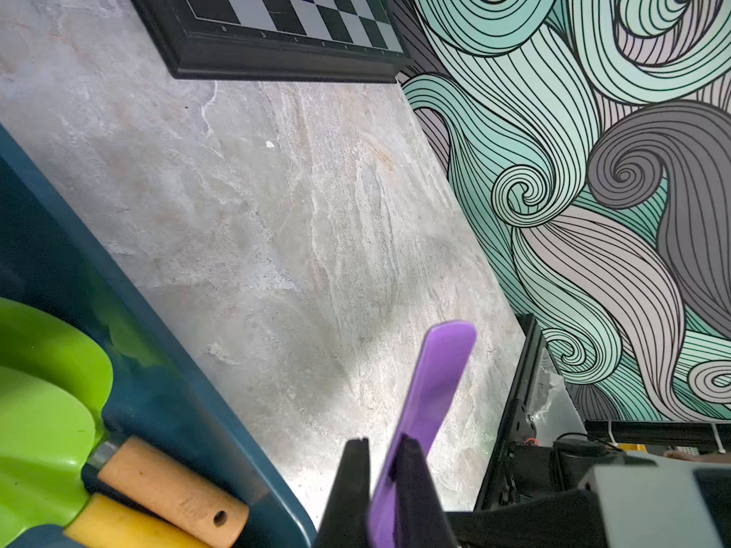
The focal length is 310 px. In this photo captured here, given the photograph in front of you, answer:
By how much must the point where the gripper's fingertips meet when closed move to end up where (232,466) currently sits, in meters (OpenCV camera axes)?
(-0.079, 0.049, 0.079)

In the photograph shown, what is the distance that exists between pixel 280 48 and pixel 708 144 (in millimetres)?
558

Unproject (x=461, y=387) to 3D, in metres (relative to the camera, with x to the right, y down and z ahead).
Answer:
(0.130, 0.144, 0.406)

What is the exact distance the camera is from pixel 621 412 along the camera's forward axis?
2.046 feet

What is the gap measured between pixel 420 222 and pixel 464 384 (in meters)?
0.222

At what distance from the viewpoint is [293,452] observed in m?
0.240

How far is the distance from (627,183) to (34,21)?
0.673 metres

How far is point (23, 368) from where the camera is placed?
16.0cm

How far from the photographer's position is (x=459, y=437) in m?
0.378

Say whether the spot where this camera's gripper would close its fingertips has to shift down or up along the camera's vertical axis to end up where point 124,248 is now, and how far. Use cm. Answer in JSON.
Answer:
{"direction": "up", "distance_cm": 6.7}

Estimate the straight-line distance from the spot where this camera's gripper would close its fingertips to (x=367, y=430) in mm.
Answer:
213

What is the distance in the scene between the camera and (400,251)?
15.70 inches

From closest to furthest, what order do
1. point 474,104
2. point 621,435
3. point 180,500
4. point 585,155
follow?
point 180,500, point 585,155, point 474,104, point 621,435

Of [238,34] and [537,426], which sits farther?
[537,426]

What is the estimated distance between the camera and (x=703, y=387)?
51.9 centimetres

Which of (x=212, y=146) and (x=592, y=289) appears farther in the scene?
(x=592, y=289)

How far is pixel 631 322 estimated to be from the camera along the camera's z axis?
540 mm

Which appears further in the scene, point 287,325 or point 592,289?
point 592,289

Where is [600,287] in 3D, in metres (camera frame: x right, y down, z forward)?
(0.435, 0.023, 0.544)

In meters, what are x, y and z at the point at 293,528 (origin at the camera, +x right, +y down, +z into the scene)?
(-0.039, 0.131, 0.169)

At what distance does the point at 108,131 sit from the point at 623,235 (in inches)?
26.29

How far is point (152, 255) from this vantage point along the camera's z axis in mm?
217

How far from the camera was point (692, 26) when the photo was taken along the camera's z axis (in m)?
0.363

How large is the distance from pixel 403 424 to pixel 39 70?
29.4 centimetres

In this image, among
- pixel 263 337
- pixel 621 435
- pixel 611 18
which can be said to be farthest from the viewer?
pixel 621 435

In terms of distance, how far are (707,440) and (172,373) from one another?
850 mm

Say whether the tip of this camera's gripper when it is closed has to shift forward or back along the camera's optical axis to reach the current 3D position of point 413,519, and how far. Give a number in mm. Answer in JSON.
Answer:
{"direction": "back", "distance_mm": 32}
